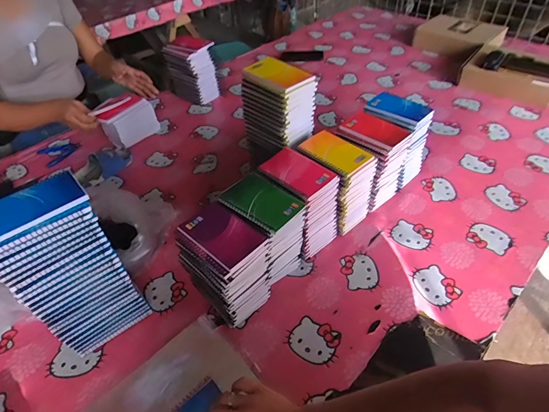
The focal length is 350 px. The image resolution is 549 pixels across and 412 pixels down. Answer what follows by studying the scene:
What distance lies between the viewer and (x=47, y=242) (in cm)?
46.9

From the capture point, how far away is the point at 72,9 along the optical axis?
111.2 cm

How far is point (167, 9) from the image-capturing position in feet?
7.220

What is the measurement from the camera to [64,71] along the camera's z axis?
1.082 metres

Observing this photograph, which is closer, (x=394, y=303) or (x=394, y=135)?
(x=394, y=303)

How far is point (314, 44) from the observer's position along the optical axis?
5.050 ft

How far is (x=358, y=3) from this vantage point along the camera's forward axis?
191.4cm

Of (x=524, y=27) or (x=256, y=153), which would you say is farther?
(x=524, y=27)

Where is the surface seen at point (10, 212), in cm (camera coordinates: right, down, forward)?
(-34.1, 0.9, 45.9)

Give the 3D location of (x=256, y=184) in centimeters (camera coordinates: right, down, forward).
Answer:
(-3.2, -4.0, 64.2)

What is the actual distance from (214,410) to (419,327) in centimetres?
37.3

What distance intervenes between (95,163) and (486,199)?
3.258 ft

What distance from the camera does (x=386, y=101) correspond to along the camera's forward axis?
82.4 cm

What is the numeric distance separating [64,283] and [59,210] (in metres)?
0.129

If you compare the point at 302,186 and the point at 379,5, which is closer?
the point at 302,186

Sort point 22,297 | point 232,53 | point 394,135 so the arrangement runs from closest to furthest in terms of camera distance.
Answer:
point 22,297
point 394,135
point 232,53

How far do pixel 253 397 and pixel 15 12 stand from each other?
1.245 metres

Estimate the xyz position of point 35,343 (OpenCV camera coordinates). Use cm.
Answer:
(-42.8, 24.5, 63.3)

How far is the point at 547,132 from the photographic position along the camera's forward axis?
1.091m

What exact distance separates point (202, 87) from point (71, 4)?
0.467 meters

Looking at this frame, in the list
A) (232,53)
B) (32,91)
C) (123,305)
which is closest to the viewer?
(123,305)

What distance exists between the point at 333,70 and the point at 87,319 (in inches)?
46.83

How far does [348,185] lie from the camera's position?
0.677 meters
